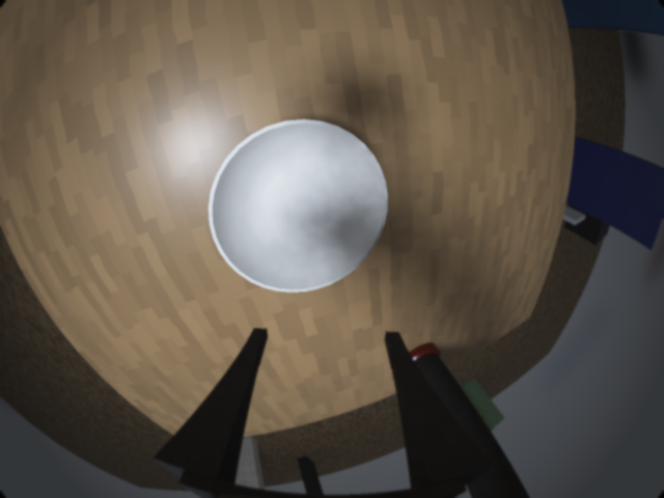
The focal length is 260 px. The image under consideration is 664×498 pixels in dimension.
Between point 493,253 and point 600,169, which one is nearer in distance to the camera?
point 493,253

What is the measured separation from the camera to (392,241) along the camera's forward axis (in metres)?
0.312

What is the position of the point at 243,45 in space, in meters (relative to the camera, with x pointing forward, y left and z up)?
(0.169, 0.080, 0.185)

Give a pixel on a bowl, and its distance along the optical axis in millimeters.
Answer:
[298,205], 254 millimeters

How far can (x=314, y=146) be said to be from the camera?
0.221 meters

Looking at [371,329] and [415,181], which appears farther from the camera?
[371,329]

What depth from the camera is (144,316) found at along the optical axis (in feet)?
0.858

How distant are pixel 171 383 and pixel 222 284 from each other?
0.777ft

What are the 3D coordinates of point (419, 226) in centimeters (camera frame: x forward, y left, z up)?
(31.4, -11.3, 2.9)

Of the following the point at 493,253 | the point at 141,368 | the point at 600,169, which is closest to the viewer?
the point at 141,368

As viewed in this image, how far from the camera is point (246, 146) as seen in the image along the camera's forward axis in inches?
7.28

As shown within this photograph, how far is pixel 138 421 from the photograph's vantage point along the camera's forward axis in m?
1.313

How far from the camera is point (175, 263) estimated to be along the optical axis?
24.6 centimetres

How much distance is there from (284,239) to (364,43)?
22.3 cm

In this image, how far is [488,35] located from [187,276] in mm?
492

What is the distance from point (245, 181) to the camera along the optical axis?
0.219 metres

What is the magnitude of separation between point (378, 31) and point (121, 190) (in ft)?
1.007

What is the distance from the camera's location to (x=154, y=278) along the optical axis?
24.5cm
